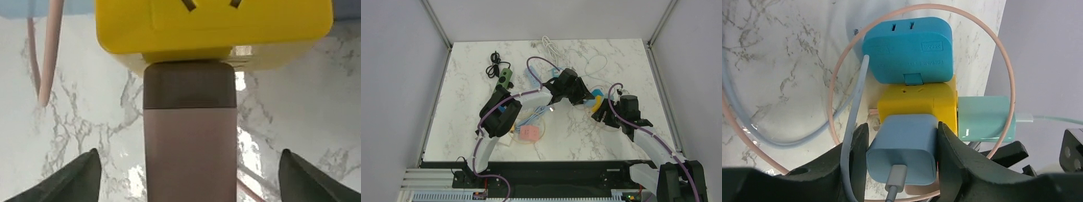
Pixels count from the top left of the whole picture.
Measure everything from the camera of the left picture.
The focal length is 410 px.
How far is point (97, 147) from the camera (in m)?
0.23
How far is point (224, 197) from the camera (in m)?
0.12
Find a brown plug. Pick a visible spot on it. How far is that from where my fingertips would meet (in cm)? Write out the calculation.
Where the fingertips would meet: at (189, 162), depth ≈ 14.9 cm
Brown plug: at (188, 141), depth ≈ 11.5 cm
Forward = object depth - fingertip depth = 11.5 - 14.9 = -3.4 cm
Right of the fingertips ≈ 0.0 cm
Down from the fingertips ≈ -1.1 cm
Total distance = √(forward² + right² + down²) = √((-3.4)² + 0.0² + (-1.1)²) = 3.6 cm
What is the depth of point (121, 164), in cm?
22.4
